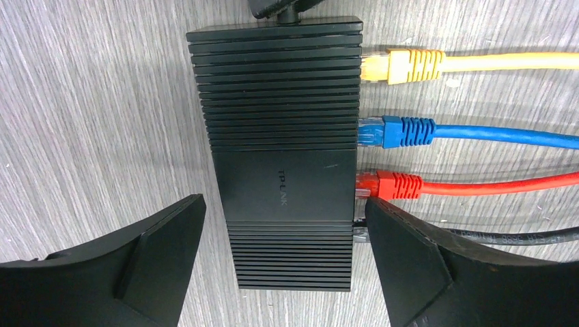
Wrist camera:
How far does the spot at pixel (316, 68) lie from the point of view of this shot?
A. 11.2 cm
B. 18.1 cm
A
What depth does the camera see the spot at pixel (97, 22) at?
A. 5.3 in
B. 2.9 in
A
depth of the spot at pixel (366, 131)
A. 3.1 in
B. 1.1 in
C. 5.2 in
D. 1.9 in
C
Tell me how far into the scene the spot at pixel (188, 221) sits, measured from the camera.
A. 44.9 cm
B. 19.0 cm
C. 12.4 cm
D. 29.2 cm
C
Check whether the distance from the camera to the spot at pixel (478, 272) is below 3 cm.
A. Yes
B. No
B
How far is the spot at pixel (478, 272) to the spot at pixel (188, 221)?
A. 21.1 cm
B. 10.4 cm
B
